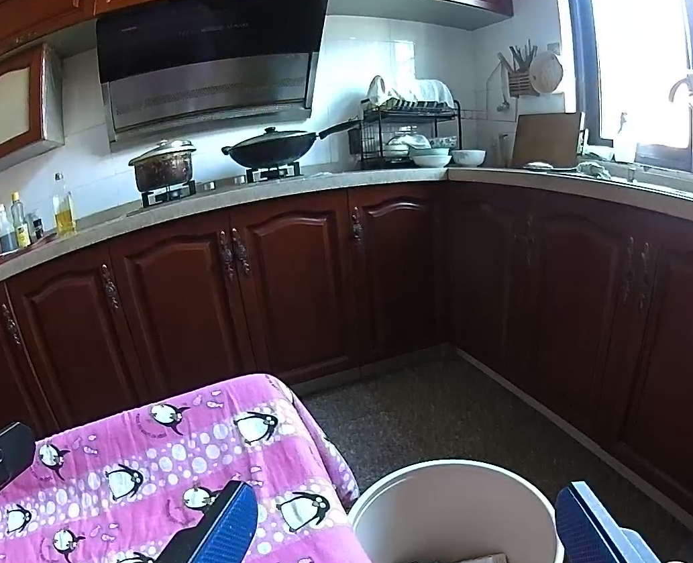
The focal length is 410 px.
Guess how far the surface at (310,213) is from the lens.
Roughly 1.38 metres.
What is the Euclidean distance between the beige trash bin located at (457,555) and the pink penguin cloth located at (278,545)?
Around 0.37 metres.
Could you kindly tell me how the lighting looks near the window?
Very bright and overexposed.
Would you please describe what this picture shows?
It shows a kitchen with dark reddish-brown cabinets, a pot and a wok on the stove under a range hood, a dish rack in the corner, and a penguin-patterned pink cloth beside an open bin in the foreground.
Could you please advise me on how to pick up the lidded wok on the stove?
Grip it firmly by its long handle and keep it level so the lid doesn't slide off.
